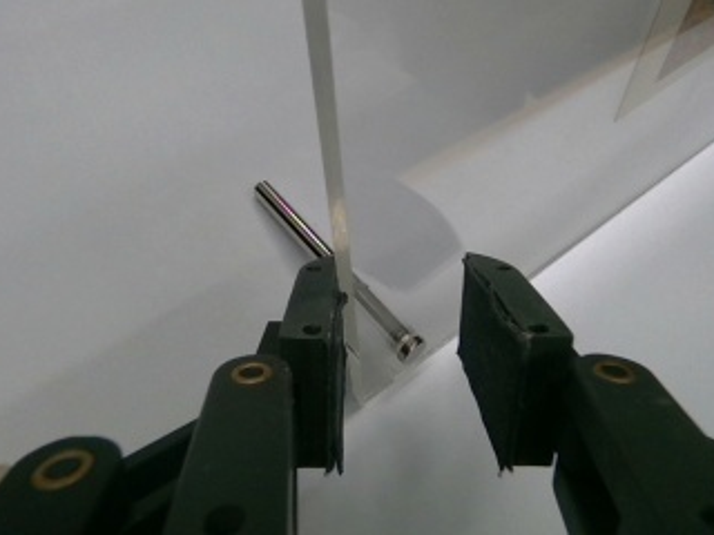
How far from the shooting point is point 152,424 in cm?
11.2

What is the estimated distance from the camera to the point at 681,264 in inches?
6.13

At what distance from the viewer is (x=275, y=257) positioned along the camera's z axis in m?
0.138

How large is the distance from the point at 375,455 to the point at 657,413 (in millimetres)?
70

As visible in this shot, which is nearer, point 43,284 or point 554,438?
point 554,438

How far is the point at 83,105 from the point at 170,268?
69 mm

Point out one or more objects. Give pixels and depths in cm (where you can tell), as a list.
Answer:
- steel pin (302, 230): 13.8 cm
- painting (701, 27)

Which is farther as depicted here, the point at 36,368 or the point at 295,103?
the point at 295,103

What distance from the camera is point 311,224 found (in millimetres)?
144

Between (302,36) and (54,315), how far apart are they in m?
0.131

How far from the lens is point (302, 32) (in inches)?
7.28

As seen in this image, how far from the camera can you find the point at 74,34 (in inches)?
6.67

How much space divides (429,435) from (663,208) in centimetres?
11.7

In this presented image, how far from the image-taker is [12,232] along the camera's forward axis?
5.15 inches

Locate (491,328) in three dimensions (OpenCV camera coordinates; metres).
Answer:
(0.023, 0.011, 0.083)

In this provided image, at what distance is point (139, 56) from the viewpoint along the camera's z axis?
169 mm

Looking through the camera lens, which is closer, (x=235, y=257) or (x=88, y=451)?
(x=88, y=451)

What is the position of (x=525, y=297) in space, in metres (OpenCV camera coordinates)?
(0.028, 0.005, 0.082)
